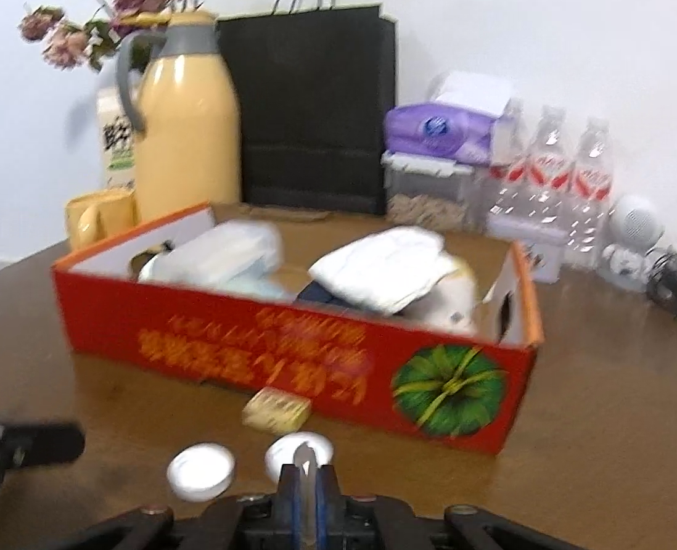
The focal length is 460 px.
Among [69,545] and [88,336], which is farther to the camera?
[88,336]

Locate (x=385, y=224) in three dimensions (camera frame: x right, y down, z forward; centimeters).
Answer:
(4.5, -4.9, 44.1)

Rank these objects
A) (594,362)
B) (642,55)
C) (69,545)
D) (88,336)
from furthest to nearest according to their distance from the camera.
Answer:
(642,55) → (594,362) → (88,336) → (69,545)

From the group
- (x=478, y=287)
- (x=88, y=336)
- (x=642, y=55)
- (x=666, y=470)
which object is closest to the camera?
(x=666, y=470)

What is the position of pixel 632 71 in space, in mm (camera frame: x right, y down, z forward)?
(425, -321, 523)

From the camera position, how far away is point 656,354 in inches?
14.80

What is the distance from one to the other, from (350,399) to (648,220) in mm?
528

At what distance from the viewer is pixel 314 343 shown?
242 mm

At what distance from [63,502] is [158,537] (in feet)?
0.533

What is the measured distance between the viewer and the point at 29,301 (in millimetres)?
414

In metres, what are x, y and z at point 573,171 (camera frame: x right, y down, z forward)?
(0.322, -0.156, 0.567)

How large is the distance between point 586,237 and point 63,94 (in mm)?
1031

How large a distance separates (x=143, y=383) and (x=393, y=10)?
618 mm

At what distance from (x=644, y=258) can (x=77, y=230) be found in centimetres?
76.7

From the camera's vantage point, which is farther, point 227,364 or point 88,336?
point 88,336

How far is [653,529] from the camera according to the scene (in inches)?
6.93

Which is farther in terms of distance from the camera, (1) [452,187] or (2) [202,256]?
(1) [452,187]

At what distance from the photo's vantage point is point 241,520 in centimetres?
8.1

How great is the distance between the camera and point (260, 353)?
0.257 m

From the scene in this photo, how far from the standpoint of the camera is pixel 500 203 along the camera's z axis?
609mm

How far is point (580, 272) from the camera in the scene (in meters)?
0.593

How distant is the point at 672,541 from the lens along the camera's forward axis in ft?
0.545

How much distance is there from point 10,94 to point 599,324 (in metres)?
1.277
